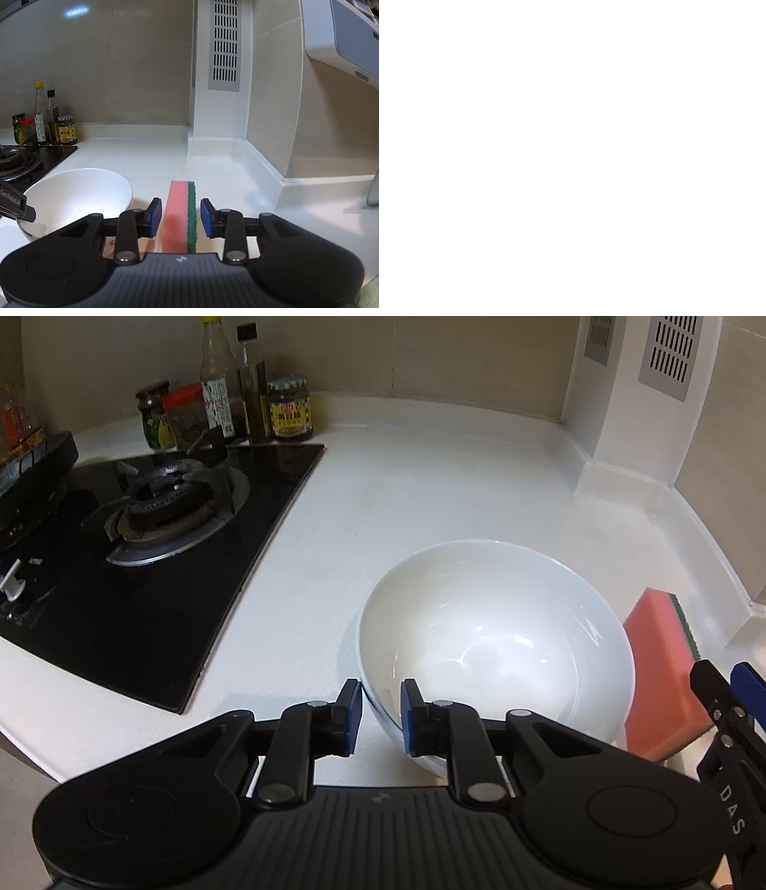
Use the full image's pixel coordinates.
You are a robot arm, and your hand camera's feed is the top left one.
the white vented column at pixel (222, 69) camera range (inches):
17.2
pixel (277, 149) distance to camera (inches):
12.7
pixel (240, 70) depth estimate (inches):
17.3
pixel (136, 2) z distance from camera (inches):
18.3
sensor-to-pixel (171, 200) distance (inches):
8.4
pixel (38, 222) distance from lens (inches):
7.0
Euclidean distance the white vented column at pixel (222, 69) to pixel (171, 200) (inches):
14.3
